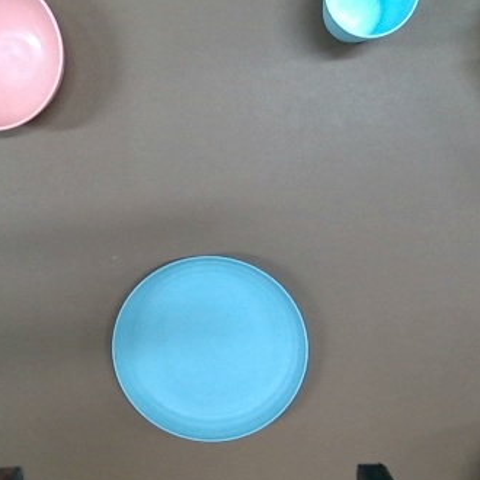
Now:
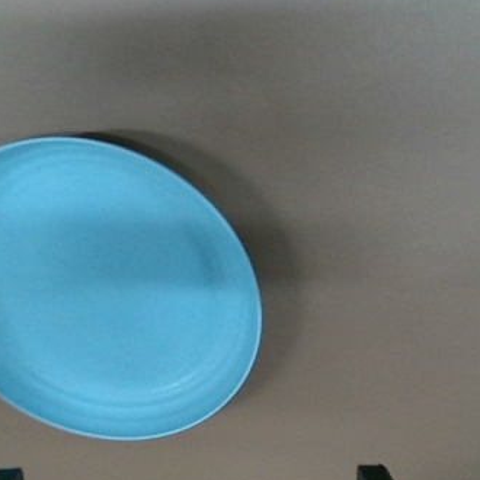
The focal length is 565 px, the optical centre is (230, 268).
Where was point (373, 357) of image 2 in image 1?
[369, 368]
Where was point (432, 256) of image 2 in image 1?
[392, 305]
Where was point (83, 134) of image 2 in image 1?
[206, 256]
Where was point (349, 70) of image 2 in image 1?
[341, 216]
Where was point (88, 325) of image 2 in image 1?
[202, 368]
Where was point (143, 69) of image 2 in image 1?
[240, 222]
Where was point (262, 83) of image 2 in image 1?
[299, 225]
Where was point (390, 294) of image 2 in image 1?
[373, 329]
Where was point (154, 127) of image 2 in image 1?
[245, 250]
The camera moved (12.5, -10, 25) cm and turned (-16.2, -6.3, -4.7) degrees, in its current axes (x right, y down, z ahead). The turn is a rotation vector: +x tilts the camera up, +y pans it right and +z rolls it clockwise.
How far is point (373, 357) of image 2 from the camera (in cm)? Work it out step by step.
Same point in image 1: (369, 368)
Lens distortion: small
Without the rotation = (369, 368) rotated by (16.2, 6.3, 4.7) degrees = (433, 222)
Parallax in y = 222 - 357 = -135 px
Pixels from centre = 222 - 268 = -46 px
Depth = (focal length * move down - pixels from centre * move ahead) / parallax = (565 * (-10) - (-46) * 25) / (-135) = (-5650 - (-1150)) / (-135) = -4500 / (-135) = 33.3 cm
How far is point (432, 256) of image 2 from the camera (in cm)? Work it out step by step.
Same point in image 1: (392, 305)
Lens distortion: small
Without the rotation = (392, 305) rotated by (16.2, 6.3, 4.7) degrees = (469, 158)
Parallax in y = 158 - 256 = -98 px
Pixels from centre = 158 - 268 = -110 px
Depth = (focal length * move down - pixels from centre * move ahead) / parallax = (565 * (-10) - (-110) * 25) / (-98) = (-5650 - (-2750)) / (-98) = -2900 / (-98) = 29.6 cm
